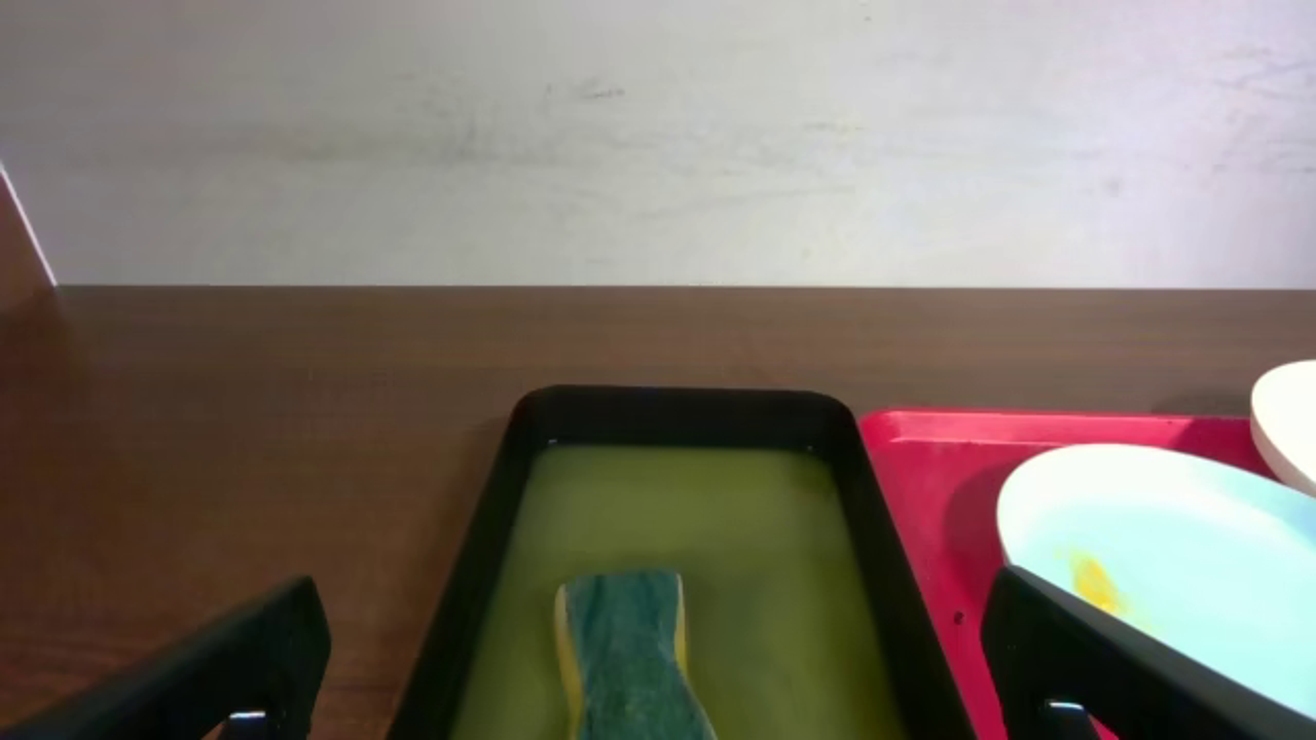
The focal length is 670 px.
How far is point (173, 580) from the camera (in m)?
0.32
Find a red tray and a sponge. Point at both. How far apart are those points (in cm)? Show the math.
Red tray: pixel (942, 453), depth ~ 40.4 cm
Sponge: pixel (619, 609), depth ~ 27.3 cm
Gap across the image ~ 19.4 cm
Depth gap = 40.4 - 27.3 = 13.1 cm
Straight-line distance = sqrt(gap across the image**2 + depth gap**2) = sqrt(19.4**2 + 13.1**2) = 23.4 cm
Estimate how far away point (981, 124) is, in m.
0.57
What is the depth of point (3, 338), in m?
0.55
